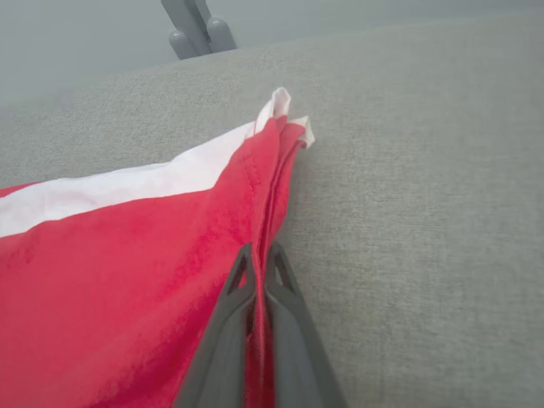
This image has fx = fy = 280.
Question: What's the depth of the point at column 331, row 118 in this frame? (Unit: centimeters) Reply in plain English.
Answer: Roughly 17.8cm.

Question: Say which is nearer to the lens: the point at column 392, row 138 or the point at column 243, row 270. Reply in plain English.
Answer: The point at column 243, row 270, it seems.

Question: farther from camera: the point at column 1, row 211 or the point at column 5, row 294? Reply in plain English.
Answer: The point at column 1, row 211 is more distant.

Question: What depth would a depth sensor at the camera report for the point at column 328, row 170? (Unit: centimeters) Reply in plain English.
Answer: Depth: 15.9cm.

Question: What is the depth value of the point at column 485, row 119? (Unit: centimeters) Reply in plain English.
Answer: Around 15.3cm.

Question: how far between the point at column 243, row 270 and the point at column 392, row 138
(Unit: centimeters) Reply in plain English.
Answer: Straight line: 11.9cm.

